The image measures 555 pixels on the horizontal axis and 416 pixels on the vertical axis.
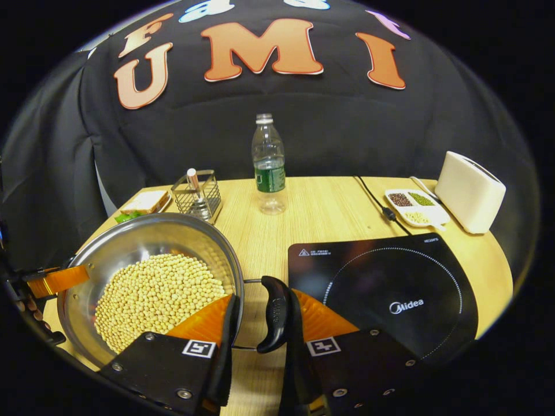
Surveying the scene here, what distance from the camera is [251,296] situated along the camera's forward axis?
22.8 centimetres

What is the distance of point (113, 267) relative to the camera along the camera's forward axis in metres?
0.187

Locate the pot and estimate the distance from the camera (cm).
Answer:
(147, 237), 22.3 cm

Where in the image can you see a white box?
(468, 190)

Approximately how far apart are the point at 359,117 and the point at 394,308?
58.6 cm

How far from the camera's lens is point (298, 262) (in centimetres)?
22.8

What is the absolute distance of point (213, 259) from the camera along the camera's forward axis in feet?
0.686

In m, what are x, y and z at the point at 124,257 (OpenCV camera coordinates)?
(-0.233, 0.086, 0.205)

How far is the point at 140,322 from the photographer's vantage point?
0.436ft

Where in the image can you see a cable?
(373, 196)

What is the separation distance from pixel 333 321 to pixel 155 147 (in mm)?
758

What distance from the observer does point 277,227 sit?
367 millimetres

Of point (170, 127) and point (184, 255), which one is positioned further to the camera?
point (170, 127)

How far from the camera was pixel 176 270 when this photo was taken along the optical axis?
8.32 inches

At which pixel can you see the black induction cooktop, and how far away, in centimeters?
(384, 283), 18.1 centimeters

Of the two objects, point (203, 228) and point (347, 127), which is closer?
point (203, 228)

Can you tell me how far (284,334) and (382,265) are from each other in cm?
17.8

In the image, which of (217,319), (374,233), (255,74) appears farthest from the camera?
(255,74)

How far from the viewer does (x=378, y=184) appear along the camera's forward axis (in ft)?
1.633

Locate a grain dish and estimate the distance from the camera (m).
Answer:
[416,205], 0.366 m

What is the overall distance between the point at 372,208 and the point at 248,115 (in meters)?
0.467

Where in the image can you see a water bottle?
(269, 164)

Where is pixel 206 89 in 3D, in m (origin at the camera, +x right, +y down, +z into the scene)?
(-0.212, -0.430, 0.444)
